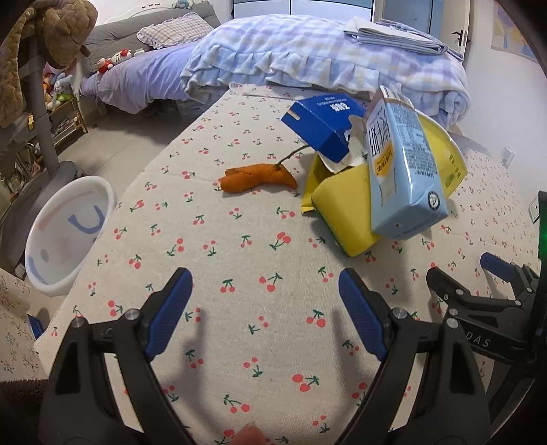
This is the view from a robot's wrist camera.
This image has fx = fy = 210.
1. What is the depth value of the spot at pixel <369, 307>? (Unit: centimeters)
7.6 cm.
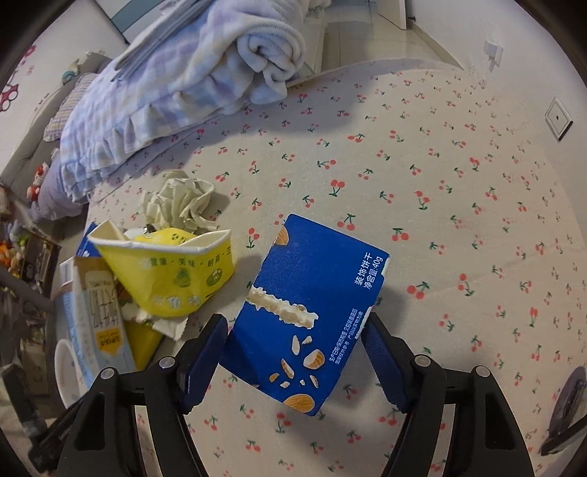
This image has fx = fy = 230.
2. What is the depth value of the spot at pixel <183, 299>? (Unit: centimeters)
16.1 cm.
